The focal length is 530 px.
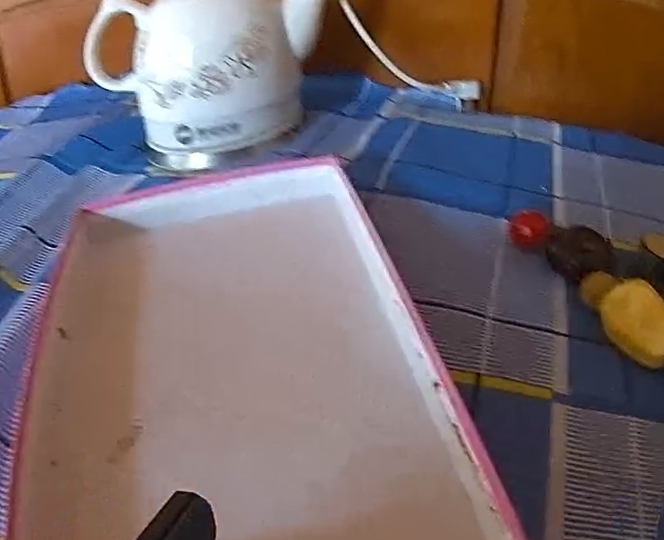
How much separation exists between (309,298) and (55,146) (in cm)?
36.9

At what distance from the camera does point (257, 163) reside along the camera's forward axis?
1.438 ft

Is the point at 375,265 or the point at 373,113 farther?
the point at 373,113

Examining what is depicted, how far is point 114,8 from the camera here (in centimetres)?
40.7

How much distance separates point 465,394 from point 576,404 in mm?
54

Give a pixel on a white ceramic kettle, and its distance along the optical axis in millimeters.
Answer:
[219, 82], 401 millimeters

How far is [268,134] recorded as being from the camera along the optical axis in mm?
449

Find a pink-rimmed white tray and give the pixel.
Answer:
[477, 458]

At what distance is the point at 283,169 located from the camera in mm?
362

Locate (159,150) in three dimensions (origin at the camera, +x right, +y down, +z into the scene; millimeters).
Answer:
(-156, -108, 451)

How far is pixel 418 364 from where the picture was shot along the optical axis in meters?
0.231

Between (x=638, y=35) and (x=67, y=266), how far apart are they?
541 mm

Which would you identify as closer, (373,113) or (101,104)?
(373,113)

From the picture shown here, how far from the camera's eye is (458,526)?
0.178m

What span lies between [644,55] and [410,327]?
435 mm

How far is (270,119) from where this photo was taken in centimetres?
44.3

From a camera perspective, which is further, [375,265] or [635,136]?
[635,136]

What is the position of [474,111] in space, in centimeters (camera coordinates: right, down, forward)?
(14.2, -16.9, 52.6)

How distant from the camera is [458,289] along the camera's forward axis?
0.296 metres
